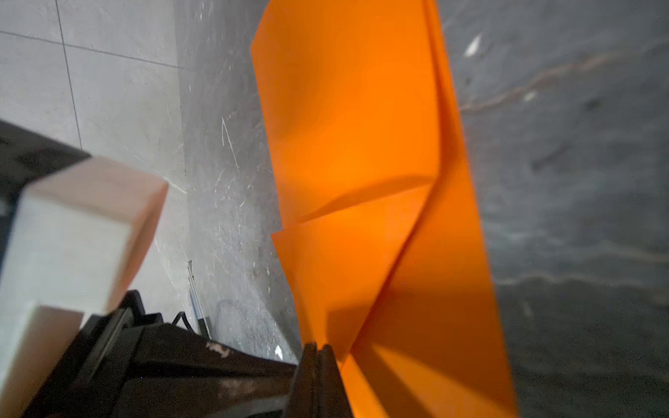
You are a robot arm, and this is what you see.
Range to the point at (270, 159)? (in millimeters)
146
distance from camera to the point at (347, 352)? (in millimeters)
96
Let me know how far beyond the point at (238, 219) the point at (174, 241) sits along the viewing direction. (in millimeters)
398
what depth is the point at (84, 290) at
(in millimeters)
54
How much distance separates the camera from the point at (539, 322)? (in millimeters)
51
Camera distance of the point at (117, 389)? (in millimeters)
79
